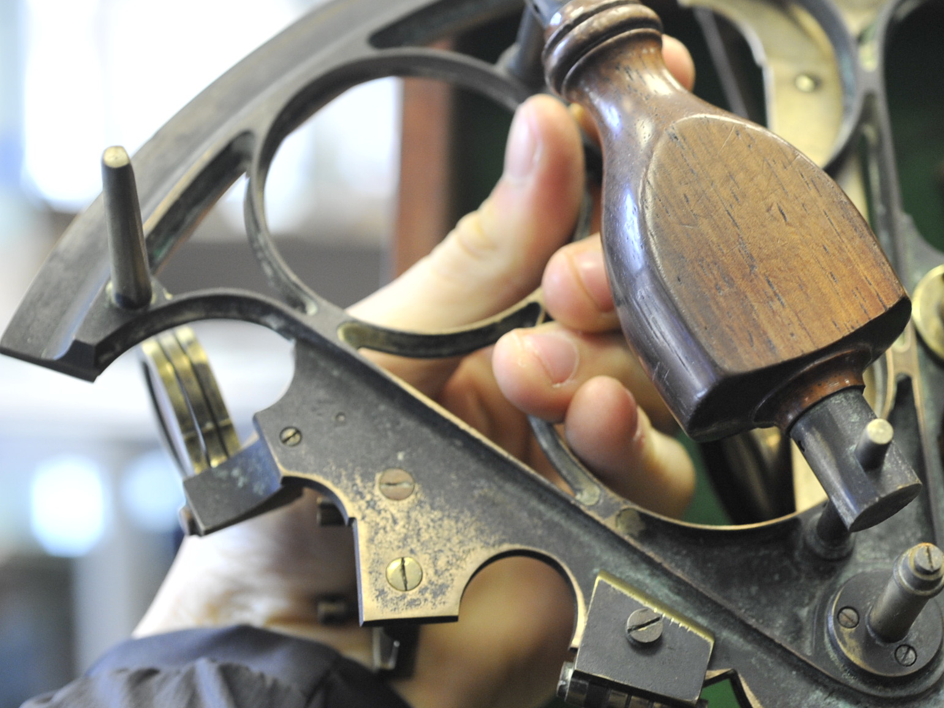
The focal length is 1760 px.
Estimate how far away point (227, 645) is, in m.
0.414
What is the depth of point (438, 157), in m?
0.516
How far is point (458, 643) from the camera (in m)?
0.456
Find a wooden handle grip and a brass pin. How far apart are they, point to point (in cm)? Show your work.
Wooden handle grip: pixel (720, 234), depth ≈ 31.7 cm
Brass pin: pixel (124, 232), depth ≈ 34.3 cm
Difference across the image ≈ 11.5 cm
Depth difference = 34.3 - 31.7 = 2.6 cm
Distance = √(difference across the image² + depth difference²) = √(11.5² + 2.6²) = 11.8 cm
